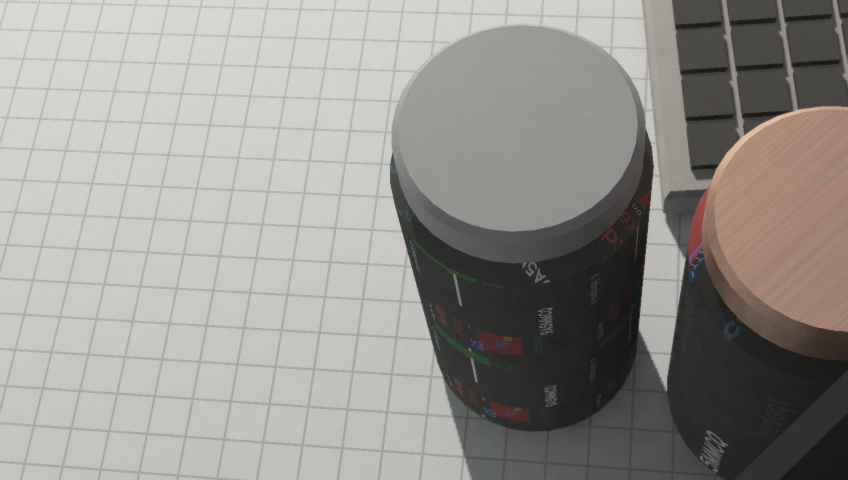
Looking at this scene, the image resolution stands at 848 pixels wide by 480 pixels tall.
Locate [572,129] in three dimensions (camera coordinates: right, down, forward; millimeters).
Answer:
(35, -26, 321)

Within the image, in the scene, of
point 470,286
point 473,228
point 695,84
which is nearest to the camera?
point 473,228

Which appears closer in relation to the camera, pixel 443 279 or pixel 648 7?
pixel 443 279

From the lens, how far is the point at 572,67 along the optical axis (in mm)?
329

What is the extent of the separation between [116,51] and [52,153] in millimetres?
48

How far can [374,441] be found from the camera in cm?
43.8

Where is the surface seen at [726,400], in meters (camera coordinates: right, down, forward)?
(0.081, 0.043, 0.361)

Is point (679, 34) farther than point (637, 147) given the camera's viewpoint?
Yes

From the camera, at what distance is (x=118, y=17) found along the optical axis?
1.723 feet

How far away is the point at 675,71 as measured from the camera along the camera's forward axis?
1.546 ft

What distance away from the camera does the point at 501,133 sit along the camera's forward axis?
32.3cm

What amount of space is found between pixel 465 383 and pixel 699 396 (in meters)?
0.072

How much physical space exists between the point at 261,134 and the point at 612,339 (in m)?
0.173

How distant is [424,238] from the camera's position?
0.333 meters

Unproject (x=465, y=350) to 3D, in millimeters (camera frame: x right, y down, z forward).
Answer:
(12, 31, 380)

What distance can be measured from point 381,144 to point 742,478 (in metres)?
0.303

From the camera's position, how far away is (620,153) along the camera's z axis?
0.317 m

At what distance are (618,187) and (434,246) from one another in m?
0.048

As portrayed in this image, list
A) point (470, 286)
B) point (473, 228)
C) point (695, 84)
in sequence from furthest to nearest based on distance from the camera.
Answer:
point (695, 84) > point (470, 286) > point (473, 228)

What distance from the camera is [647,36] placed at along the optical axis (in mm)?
484

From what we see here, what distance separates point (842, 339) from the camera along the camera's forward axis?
0.306m

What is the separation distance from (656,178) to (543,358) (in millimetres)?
122
